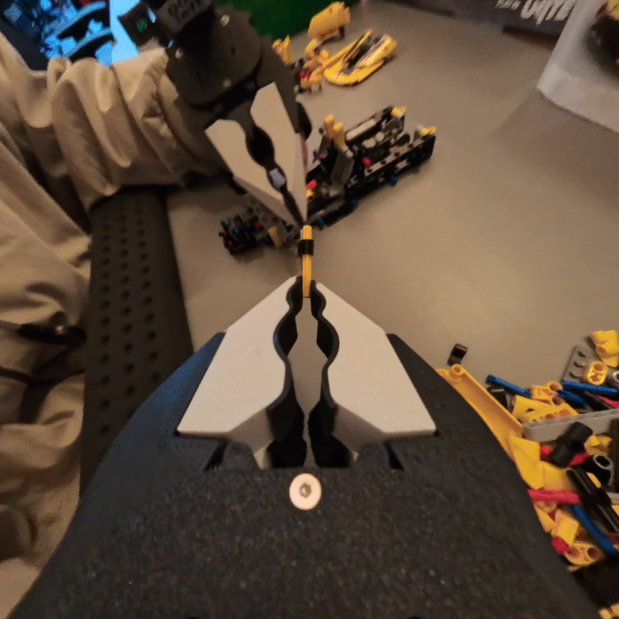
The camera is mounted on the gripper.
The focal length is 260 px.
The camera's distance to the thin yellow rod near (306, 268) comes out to 14 cm.
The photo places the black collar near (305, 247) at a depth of 14 cm.
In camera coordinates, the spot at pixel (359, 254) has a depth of 25 cm.
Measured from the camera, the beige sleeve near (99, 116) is 31 cm away.
